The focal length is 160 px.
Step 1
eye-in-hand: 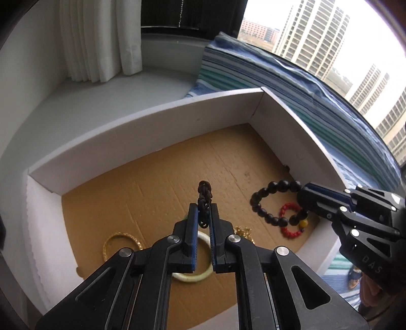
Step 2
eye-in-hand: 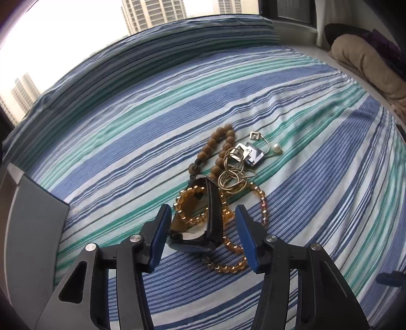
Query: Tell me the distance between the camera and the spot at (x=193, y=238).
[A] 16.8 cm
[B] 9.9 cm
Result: B
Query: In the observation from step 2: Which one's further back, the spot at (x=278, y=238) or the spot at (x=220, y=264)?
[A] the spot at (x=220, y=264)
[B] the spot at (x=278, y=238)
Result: A
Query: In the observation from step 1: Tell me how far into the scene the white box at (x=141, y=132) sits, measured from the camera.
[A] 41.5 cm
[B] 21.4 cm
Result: B
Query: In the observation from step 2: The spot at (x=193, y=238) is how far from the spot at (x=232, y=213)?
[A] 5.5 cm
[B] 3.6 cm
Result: A
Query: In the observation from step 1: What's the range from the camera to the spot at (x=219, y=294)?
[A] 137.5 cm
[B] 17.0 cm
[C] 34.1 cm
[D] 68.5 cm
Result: B
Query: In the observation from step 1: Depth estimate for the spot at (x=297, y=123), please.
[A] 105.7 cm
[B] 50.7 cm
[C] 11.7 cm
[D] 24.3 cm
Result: D
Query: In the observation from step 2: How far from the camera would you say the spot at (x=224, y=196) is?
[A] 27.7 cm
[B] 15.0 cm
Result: B
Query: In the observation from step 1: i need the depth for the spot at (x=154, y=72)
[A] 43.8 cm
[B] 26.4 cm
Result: A
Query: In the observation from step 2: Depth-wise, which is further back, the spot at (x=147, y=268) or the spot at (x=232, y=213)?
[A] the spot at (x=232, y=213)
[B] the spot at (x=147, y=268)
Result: A
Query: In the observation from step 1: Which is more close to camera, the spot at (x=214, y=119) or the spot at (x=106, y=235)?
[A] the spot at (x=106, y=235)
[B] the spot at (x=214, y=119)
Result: A
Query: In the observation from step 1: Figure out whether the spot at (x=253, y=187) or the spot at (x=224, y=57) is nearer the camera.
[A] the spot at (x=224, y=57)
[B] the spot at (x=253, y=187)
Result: B
